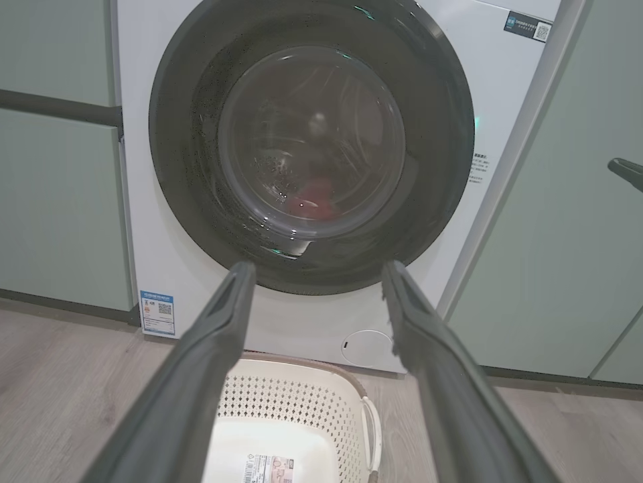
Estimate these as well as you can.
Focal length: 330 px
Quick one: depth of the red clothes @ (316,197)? 590 millimeters
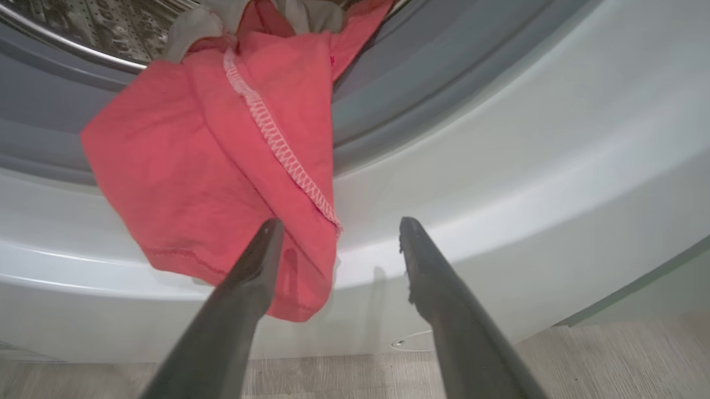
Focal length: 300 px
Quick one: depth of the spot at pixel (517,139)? 122 millimeters
